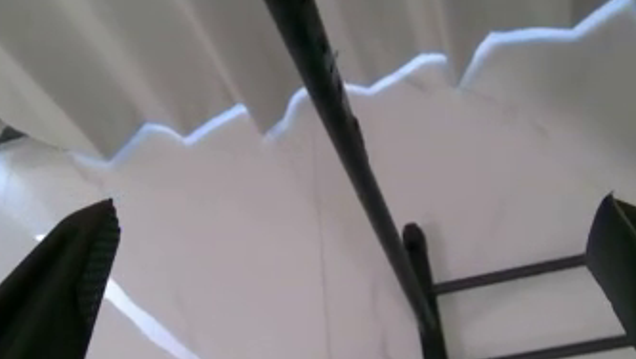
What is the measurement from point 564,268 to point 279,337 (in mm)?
488

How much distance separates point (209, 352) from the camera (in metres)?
1.10

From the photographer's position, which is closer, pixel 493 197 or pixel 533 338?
pixel 533 338

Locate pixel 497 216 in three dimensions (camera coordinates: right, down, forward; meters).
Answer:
(0.314, 0.067, 1.095)

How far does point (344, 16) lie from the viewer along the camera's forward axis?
1.21 metres

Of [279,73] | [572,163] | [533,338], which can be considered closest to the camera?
[533,338]

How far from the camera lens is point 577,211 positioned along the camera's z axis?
3.454ft

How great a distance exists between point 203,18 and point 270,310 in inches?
21.32

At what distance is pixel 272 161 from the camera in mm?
1316

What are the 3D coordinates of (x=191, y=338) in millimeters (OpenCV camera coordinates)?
(-233, 295, 1123)

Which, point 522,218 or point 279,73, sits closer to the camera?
point 522,218

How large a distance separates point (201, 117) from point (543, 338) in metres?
0.85

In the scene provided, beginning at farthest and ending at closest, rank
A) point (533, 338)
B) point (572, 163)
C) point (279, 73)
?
point (279, 73), point (572, 163), point (533, 338)

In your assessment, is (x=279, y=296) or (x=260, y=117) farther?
(x=260, y=117)

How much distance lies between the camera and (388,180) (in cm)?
118.6

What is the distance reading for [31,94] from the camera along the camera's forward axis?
1304 millimetres

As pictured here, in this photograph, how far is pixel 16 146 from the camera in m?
1.58

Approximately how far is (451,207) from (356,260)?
198 millimetres

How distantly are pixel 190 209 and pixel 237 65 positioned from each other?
0.31 metres

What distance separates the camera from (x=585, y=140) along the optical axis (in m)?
1.13

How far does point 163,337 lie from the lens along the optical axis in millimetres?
1140

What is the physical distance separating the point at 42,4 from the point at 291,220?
618mm

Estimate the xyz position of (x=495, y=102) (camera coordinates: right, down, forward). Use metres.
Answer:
(0.345, -0.148, 1.238)
